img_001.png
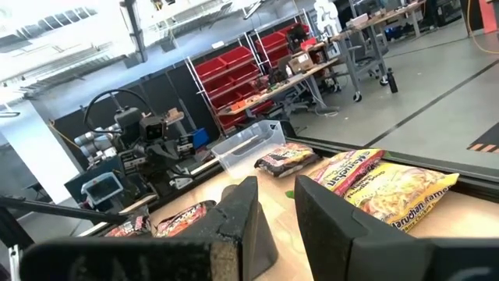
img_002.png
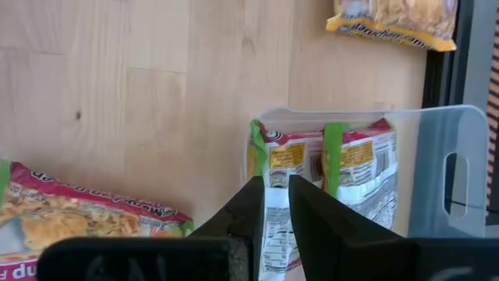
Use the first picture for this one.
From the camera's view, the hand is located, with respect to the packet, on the left.
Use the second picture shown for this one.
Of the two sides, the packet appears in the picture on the right.
